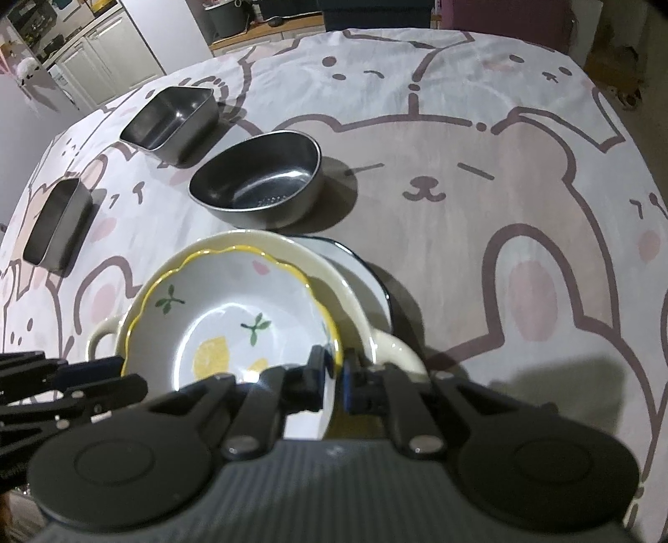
- depth from camera for point <343, 322>
- 15 cm.
- Straight-line distance, the dark-rimmed white plate located at <355, 267> to point <297, 38>?
- 44 cm.
- What's the camera depth reading for the dark-rimmed white plate located at <355, 267>?
- 18 cm.
- Which is at less depth: point <577, 301> or point <297, 38>?
- Point <577, 301>.
- How far back from point <496, 109> is point <124, 60> along the optical axis?
- 119 cm.
